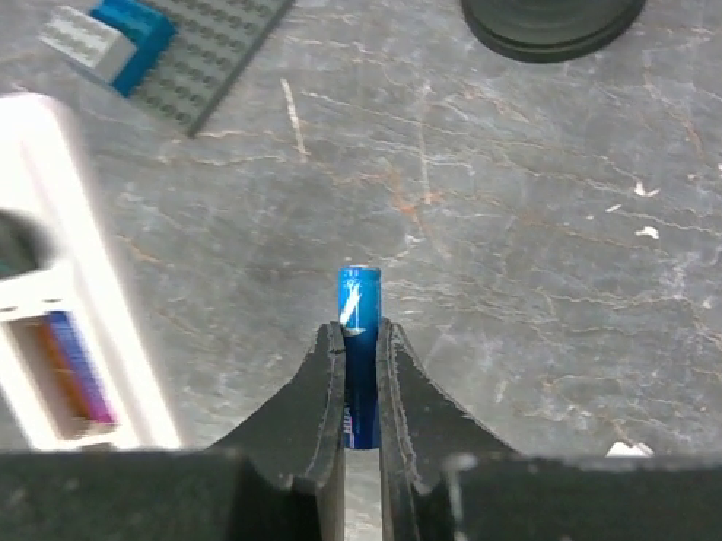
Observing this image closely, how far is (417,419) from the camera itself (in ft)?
0.29

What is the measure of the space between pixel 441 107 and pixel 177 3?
0.750ft

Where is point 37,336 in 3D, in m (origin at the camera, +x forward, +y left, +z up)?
(0.192, 0.098, -0.020)

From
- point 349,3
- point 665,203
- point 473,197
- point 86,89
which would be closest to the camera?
point 665,203

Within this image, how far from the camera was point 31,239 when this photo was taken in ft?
0.56

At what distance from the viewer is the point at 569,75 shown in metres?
0.37

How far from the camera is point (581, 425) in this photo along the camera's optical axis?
310 millimetres

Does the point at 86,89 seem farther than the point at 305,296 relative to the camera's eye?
Yes

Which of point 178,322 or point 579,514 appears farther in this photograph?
point 178,322

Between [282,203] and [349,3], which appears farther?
[349,3]

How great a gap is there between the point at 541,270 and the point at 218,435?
205 millimetres

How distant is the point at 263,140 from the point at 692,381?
0.953ft

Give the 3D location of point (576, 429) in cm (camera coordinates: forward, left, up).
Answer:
(30.9, -10.7, -7.8)

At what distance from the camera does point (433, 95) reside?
0.39 meters

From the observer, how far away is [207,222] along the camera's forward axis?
41.3 centimetres

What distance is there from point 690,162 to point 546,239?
0.284 ft

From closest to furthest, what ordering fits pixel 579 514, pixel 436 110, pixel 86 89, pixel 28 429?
pixel 579 514 → pixel 28 429 → pixel 436 110 → pixel 86 89

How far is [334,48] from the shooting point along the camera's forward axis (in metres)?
0.43

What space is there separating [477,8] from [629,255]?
0.18m

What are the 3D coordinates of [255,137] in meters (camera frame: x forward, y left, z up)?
(0.423, 0.070, 0.089)

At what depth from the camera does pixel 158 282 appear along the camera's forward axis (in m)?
0.41

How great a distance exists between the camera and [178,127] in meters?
0.44

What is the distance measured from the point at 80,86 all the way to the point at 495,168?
331mm
